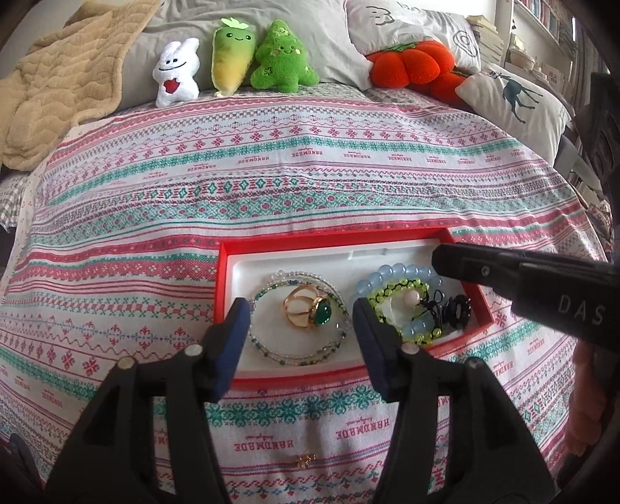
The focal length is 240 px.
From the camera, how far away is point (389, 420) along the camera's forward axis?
12.5 centimetres

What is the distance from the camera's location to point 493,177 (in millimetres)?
305

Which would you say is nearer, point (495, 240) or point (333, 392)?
point (333, 392)

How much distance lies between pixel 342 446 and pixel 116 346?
0.583 feet

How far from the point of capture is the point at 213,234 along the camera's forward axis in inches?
8.28

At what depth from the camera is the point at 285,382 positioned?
103 mm

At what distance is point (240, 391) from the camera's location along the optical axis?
13.8cm

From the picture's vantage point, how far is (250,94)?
1.504 feet

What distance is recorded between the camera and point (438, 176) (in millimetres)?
305

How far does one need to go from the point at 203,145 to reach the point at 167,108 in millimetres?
148

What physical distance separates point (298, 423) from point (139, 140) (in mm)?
423

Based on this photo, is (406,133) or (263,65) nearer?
(406,133)

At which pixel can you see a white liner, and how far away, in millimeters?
(241, 278), 154 millimeters

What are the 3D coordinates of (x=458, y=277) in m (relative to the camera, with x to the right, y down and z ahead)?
(0.087, 0.018, 0.108)

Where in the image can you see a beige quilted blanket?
(57, 77)

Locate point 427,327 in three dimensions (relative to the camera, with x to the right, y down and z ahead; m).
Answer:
(0.082, 0.053, 0.131)

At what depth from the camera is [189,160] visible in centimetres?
28.9

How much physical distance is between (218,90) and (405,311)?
22.30 inches

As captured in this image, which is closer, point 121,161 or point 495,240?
point 495,240
